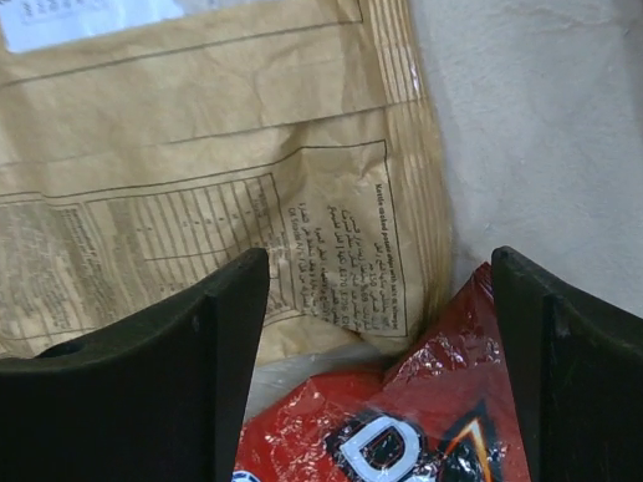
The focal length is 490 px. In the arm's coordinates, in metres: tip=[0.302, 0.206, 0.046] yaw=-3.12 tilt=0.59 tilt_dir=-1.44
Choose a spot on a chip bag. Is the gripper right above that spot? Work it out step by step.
Chip bag: pixel (428, 427)
Where the gripper would land: (382, 239)
Offset right in the picture ≈ 0.017 m
Offset up in the picture ≈ -0.081 m
Picture right, in the arm's axes = (cos(yaw), sin(yaw)) = (cos(-3.12), sin(-3.12)) = (-1.000, -0.022)
Picture up, in the arm's axes = (-sin(yaw), cos(yaw)) = (0.022, -1.000)
Move = offset right · picture right + offset up · picture up = 0.017 · (-1.000, -0.022) + (-0.081) · (0.022, -1.000) = (-0.019, 0.081) m
New position = tip + move = (0.302, 0.206) + (-0.019, 0.081) = (0.283, 0.287) m
Length of the move = √((-0.019)² + 0.081²) = 0.083 m
Lined up (within 0.02 m)? 0.083 ≥ 0.02, so no
